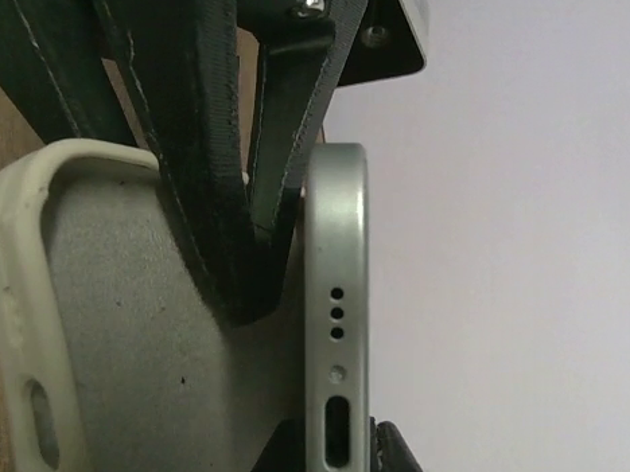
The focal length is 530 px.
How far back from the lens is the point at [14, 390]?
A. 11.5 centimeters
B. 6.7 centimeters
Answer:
B
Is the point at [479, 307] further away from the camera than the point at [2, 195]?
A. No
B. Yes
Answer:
B
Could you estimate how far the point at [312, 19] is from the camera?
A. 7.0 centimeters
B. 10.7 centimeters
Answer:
B
